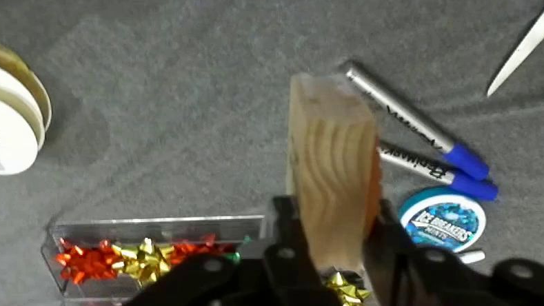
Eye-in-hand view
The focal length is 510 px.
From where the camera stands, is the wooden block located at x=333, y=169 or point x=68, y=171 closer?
The wooden block located at x=333, y=169 is nearer.
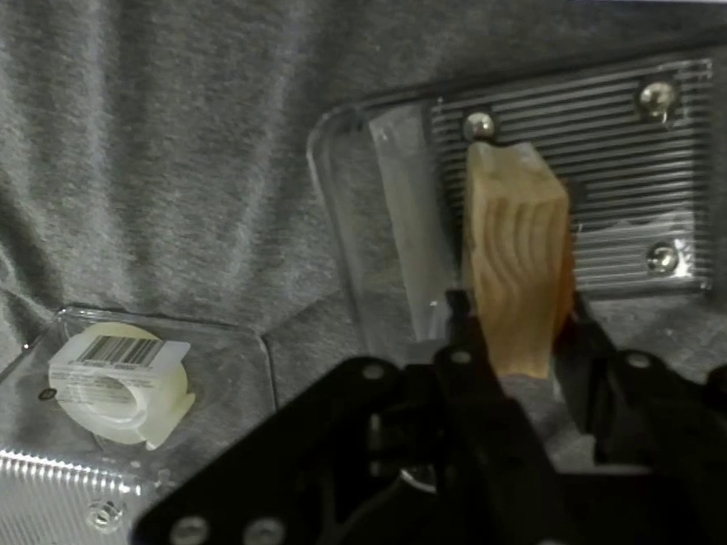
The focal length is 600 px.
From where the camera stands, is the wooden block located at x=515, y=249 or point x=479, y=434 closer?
Point x=479, y=434 is nearer.
